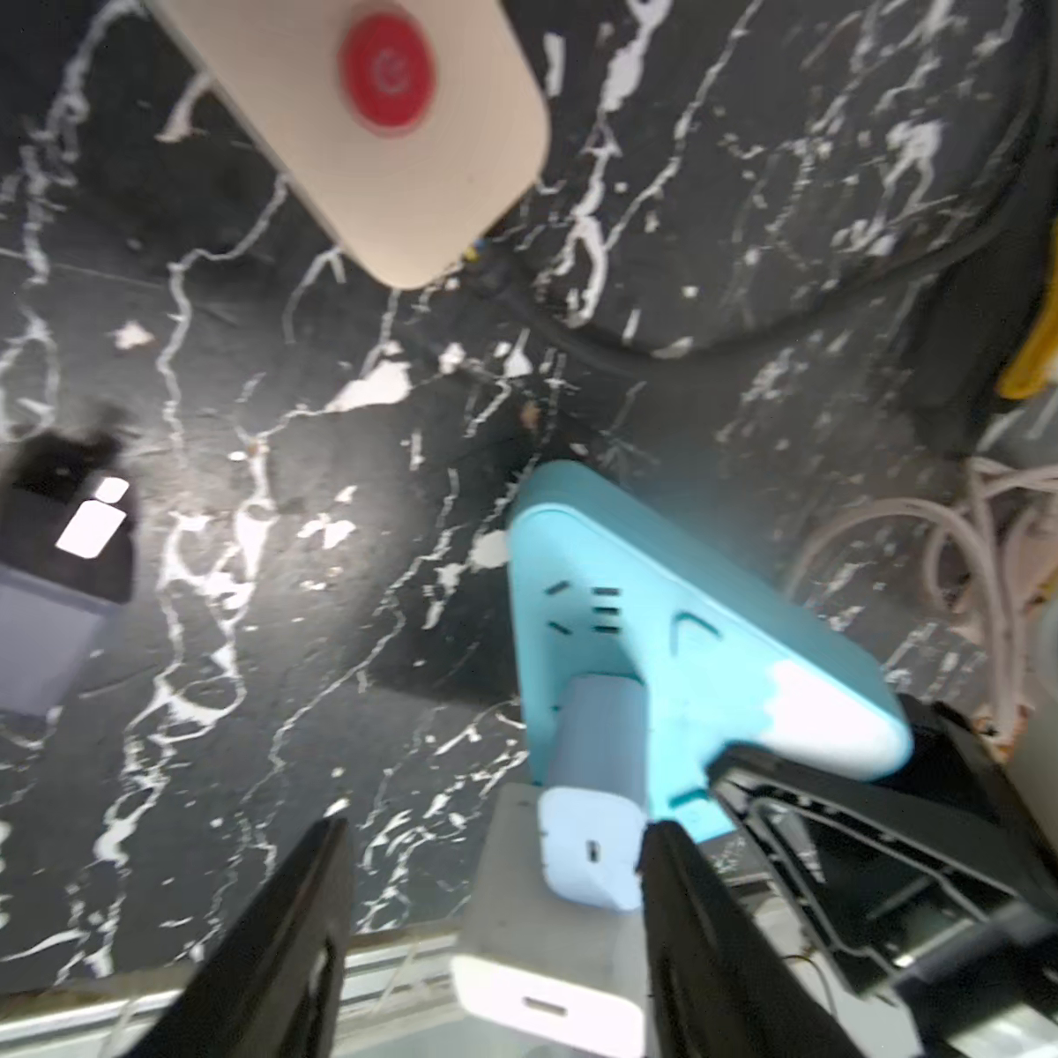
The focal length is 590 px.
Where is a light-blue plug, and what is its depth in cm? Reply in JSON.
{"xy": [594, 805], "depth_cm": 14.6}
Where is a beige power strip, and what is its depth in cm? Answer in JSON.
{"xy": [387, 93], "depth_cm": 9.9}
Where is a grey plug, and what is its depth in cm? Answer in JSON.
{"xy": [13, 630], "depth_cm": 12.0}
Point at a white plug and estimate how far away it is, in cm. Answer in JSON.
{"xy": [543, 961], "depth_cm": 15.6}
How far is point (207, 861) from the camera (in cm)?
21.8
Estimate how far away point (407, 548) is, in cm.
18.6
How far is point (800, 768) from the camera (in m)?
0.178
